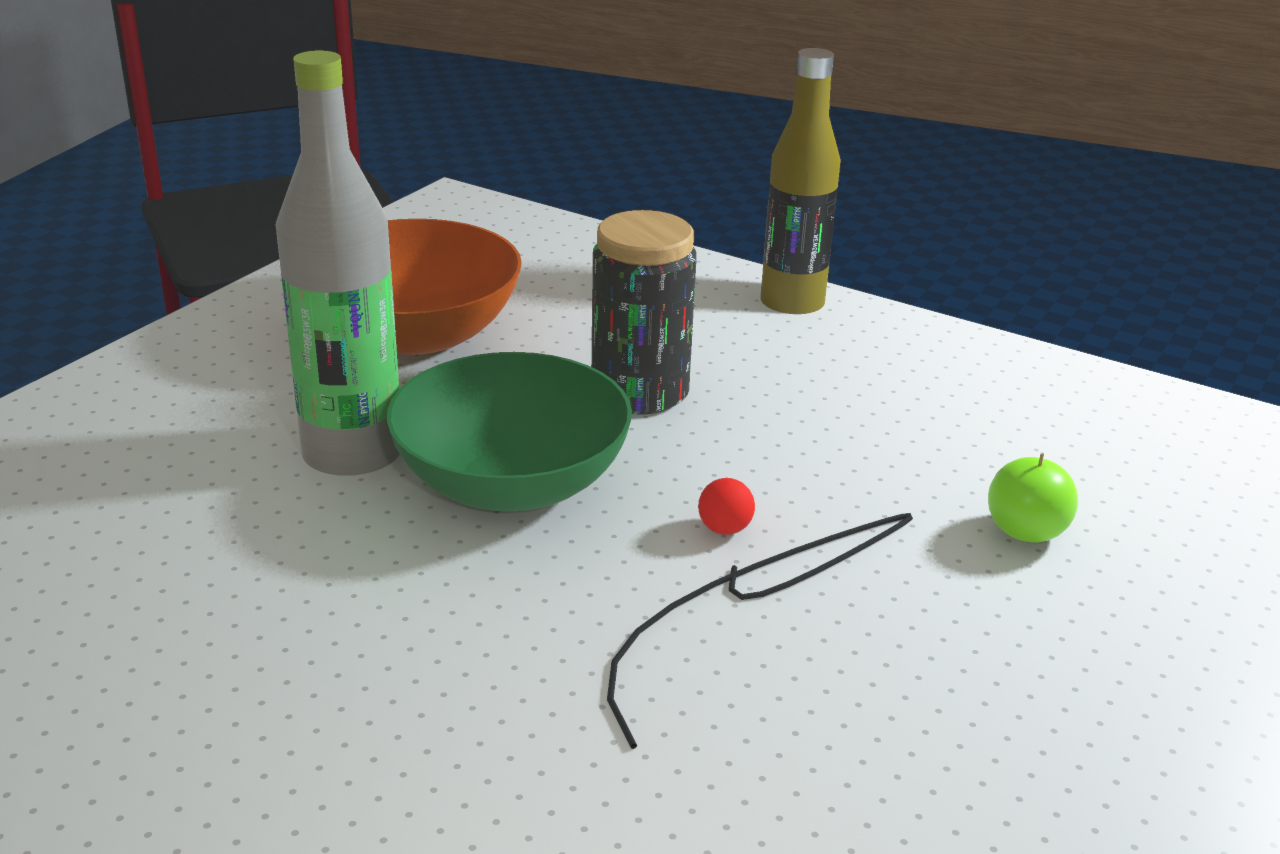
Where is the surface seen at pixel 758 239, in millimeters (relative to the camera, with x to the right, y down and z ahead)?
(308, -488, 3711)

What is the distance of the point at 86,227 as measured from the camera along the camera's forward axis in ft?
11.98

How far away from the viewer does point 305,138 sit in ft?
3.10

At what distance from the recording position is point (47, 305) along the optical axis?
328.0cm

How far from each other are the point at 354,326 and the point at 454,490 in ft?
0.45

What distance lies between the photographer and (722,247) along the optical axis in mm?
3662

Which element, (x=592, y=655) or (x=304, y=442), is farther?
(x=304, y=442)

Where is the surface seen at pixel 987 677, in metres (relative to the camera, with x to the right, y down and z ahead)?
(0.215, 0.155, 0.884)

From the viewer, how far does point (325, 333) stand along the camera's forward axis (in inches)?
39.00

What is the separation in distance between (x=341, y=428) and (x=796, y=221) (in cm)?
45.3

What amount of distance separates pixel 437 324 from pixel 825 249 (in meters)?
0.36

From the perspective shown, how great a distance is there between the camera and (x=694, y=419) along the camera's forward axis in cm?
113.5

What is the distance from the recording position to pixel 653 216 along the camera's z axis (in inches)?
43.77

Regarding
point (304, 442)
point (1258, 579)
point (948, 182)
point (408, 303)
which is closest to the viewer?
point (1258, 579)

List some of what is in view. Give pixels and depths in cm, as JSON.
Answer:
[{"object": "bottle", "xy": [802, 195], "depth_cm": 123.7}, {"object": "jar", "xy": [644, 306], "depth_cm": 108.2}]

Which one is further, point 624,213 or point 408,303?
point 408,303

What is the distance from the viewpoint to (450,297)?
1.28m

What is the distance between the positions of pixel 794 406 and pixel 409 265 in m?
0.38
